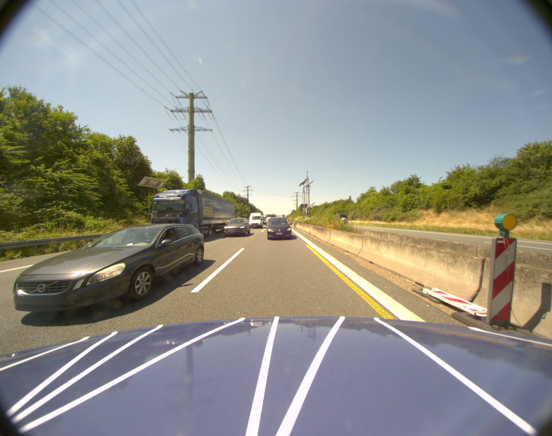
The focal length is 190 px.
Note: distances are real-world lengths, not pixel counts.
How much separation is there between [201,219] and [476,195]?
36.1m

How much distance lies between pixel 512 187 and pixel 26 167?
1950 inches

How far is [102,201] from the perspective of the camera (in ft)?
66.7

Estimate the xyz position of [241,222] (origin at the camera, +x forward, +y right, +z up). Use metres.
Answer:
(18.28, -3.33, -0.18)

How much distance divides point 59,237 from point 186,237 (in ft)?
37.5

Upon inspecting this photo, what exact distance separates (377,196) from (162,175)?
60649 millimetres

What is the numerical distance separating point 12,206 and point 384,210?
5553 cm

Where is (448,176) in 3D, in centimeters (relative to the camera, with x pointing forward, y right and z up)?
(3383, 2994, 758)

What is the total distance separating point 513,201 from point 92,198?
44163mm

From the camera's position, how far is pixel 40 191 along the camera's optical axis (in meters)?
14.3

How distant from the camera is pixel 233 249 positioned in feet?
34.6

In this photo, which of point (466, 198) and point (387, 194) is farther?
point (387, 194)

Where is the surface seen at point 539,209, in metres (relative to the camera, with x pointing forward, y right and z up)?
(18.85, 25.51, 1.03)

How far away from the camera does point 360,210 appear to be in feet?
203

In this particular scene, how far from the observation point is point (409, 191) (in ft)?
137

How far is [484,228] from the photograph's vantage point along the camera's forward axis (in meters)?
19.7

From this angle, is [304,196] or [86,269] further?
[304,196]

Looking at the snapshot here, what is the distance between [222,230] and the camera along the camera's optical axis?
77.8ft

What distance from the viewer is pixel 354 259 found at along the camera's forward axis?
287 inches

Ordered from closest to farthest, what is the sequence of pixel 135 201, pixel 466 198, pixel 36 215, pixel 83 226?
1. pixel 36 215
2. pixel 83 226
3. pixel 135 201
4. pixel 466 198

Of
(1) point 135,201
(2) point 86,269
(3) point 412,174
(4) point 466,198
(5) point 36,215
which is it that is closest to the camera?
(2) point 86,269

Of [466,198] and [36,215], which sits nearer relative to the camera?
[36,215]

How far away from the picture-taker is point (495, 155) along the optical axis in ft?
87.1
